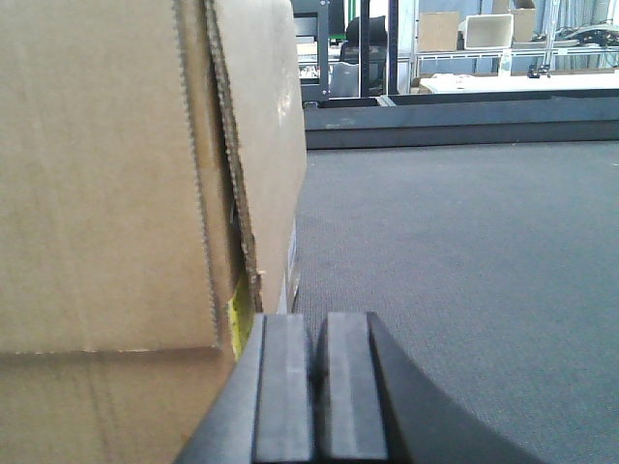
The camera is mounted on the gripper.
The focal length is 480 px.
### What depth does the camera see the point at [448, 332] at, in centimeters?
38.9cm

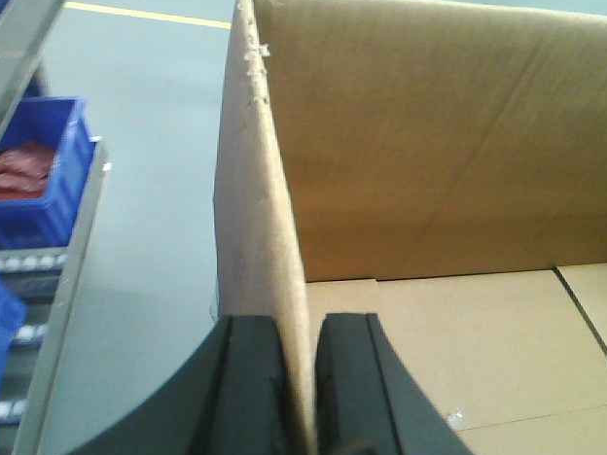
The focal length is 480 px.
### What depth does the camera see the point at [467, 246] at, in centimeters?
36.8cm

